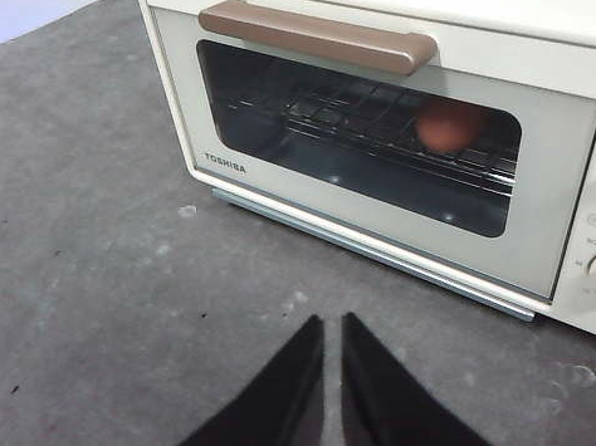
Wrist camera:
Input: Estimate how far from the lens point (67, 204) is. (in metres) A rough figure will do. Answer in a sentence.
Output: The range from the camera to point (67, 204) is 0.50 m.
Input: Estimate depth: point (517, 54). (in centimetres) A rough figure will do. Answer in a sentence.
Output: The estimated depth of point (517, 54) from the camera is 25 cm.
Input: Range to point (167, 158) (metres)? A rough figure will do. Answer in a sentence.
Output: Point (167, 158) is at a depth of 0.54 m.
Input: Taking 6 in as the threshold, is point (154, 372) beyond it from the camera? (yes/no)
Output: yes
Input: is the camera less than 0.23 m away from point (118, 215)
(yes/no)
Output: no
